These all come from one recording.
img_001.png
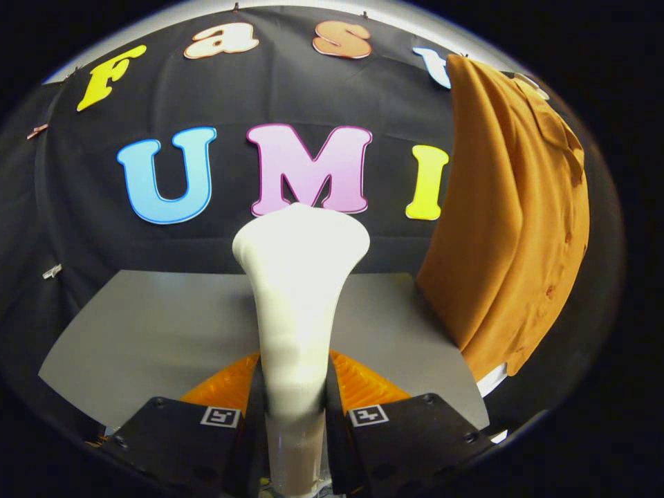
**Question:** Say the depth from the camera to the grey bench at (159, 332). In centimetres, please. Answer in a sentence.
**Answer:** The range from the camera to the grey bench at (159, 332) is 19.1 centimetres.

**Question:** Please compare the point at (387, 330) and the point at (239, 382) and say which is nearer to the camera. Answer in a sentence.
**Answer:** Of the point at (387, 330) and the point at (239, 382), the one in front from the camera's view is the point at (239, 382).

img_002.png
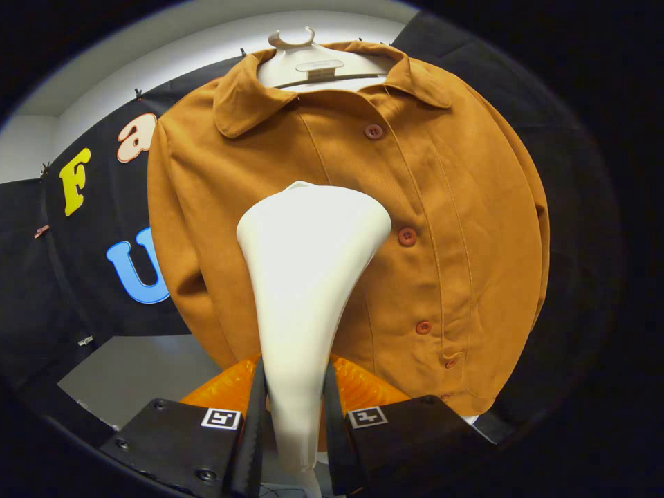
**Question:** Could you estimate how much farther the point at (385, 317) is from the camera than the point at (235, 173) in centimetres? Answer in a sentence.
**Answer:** With the point at (235, 173) set to zero depth, the point at (385, 317) sits at 2.7 centimetres.

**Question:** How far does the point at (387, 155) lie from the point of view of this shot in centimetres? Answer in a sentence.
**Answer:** The point at (387, 155) appears at a camera distance of 16.3 centimetres.

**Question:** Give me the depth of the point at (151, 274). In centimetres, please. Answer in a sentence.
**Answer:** The point at (151, 274) lies at roughly 64.3 centimetres from the camera.

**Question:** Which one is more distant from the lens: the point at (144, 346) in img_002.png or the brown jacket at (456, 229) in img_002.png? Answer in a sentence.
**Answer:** Ranking the point at (144, 346) in img_002.png and the brown jacket at (456, 229) in img_002.png by depth, the farther comes out as the point at (144, 346) in img_002.png.

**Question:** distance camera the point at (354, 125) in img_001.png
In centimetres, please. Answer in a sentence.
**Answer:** Along the camera's viewing axis, the point at (354, 125) in img_001.png is 58.2 centimetres out.

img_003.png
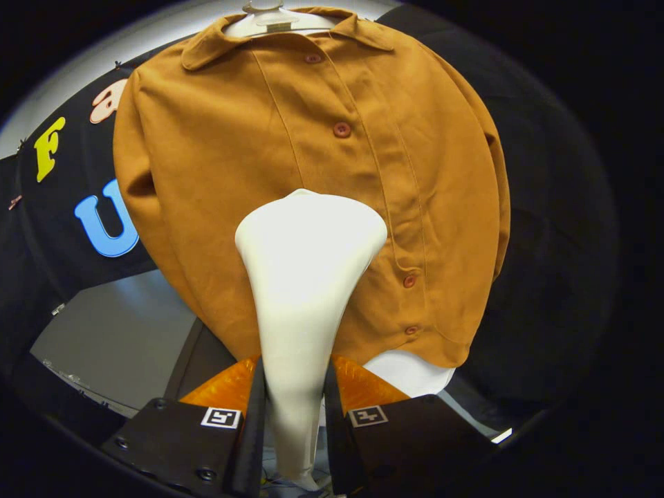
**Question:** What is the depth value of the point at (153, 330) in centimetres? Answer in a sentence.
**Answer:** Looking through the camera, the point at (153, 330) is about 17.2 centimetres away.

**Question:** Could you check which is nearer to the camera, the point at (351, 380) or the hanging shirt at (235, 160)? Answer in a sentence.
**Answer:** When the point at (351, 380) and the hanging shirt at (235, 160) are compared by distance to the camera, the closer is the point at (351, 380).

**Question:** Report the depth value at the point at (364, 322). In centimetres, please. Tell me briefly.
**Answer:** The point at (364, 322) is at a depth of 23.8 centimetres.

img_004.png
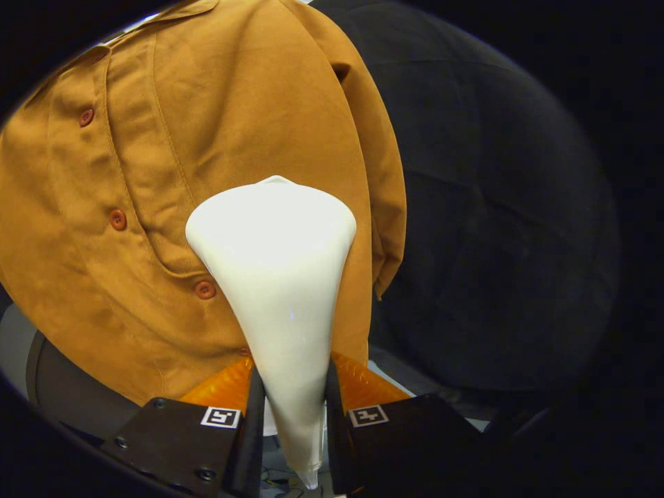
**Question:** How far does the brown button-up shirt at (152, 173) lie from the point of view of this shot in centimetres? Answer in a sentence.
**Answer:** The brown button-up shirt at (152, 173) appears at a camera distance of 9.7 centimetres.

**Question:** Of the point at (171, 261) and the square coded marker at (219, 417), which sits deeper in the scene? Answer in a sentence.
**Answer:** Between the point at (171, 261) and the square coded marker at (219, 417), the object deeper in the scene is the point at (171, 261).

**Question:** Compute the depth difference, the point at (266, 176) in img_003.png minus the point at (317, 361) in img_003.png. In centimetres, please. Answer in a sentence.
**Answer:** The point at (266, 176) in img_003.png is farther from the camera than the point at (317, 361) in img_003.png by 6.9 centimetres.

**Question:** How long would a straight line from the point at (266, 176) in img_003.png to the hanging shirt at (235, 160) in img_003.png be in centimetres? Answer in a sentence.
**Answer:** Measured in 3D, the distance from the point at (266, 176) in img_003.png to the hanging shirt at (235, 160) in img_003.png is 3.2 centimetres.

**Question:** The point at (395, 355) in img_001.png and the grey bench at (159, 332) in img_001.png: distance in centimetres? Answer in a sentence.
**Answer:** The vector from the point at (395, 355) in img_001.png to the grey bench at (159, 332) in img_001.png has a length of 27.0 centimetres.

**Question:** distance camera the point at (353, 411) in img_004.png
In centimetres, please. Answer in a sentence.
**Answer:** The point at (353, 411) in img_004.png has a depth from the camera of 6.6 centimetres.

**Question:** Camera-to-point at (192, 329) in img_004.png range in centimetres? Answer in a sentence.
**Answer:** Looking through the camera, the point at (192, 329) in img_004.png is about 13.8 centimetres away.

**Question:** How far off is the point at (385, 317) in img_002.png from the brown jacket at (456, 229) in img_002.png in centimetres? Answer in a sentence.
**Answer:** The vector from the brown jacket at (456, 229) in img_002.png to the point at (385, 317) in img_002.png has a length of 10.7 centimetres.

